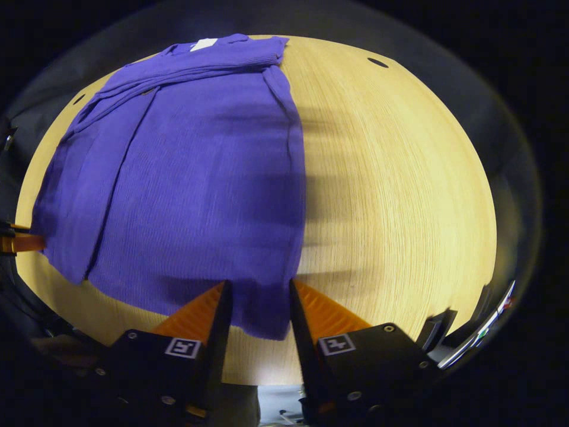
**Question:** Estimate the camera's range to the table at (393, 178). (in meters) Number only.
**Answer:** 0.185

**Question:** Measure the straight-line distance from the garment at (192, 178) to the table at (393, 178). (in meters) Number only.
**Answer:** 0.204

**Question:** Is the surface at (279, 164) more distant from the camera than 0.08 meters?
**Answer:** Yes.

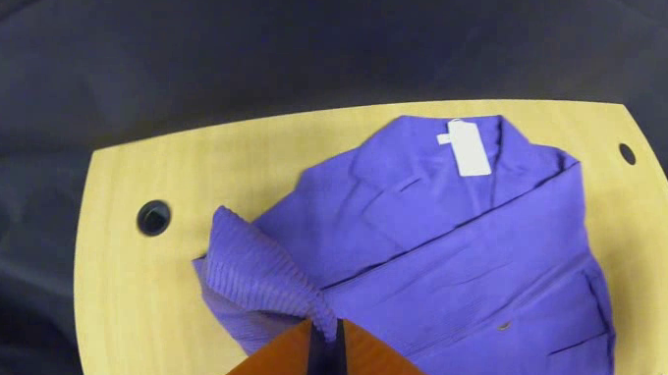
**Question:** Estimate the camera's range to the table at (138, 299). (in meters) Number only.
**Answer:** 0.354

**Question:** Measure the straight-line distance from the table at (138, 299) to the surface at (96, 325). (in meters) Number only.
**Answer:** 0.105

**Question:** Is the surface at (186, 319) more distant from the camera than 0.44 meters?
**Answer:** No.

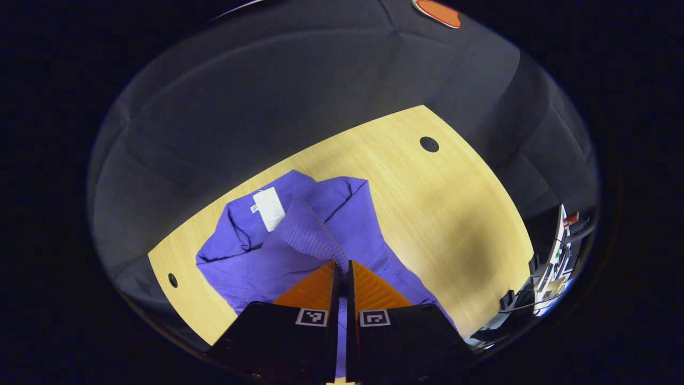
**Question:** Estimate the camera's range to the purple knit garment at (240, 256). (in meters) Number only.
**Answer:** 0.306

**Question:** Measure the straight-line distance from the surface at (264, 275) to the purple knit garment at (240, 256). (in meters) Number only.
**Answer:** 0.074

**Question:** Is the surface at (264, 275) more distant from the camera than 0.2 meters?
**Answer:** Yes.

